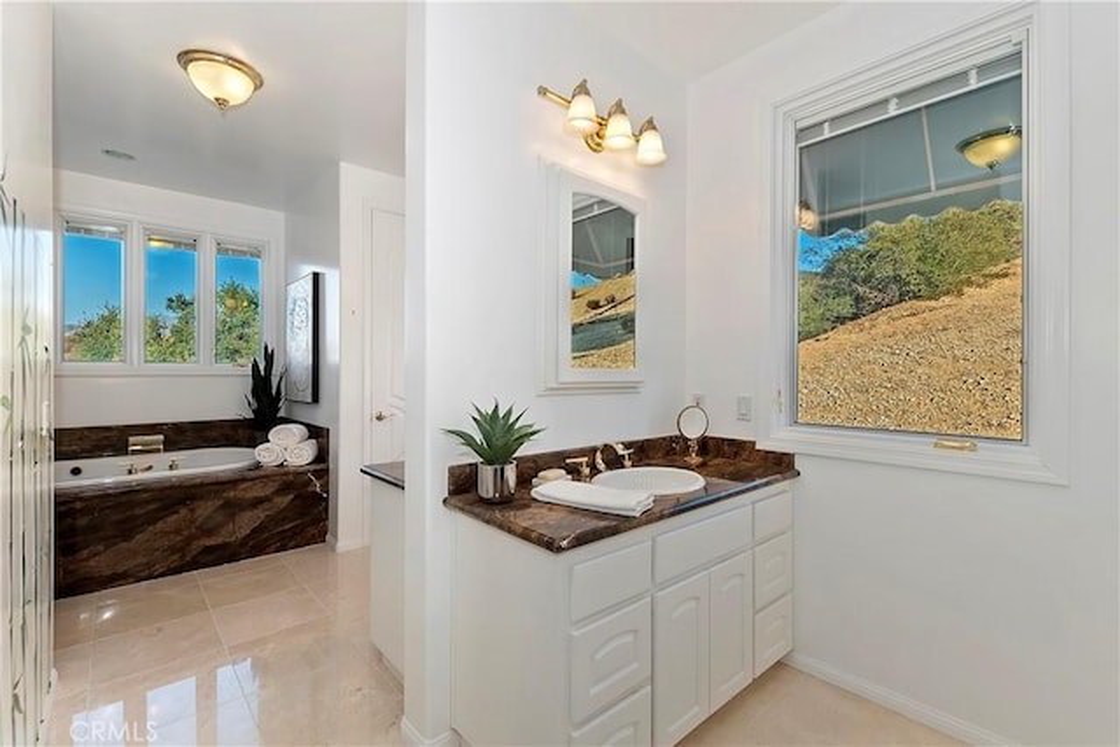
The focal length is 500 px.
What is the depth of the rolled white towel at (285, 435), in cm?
371.6
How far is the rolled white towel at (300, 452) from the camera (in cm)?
363.3
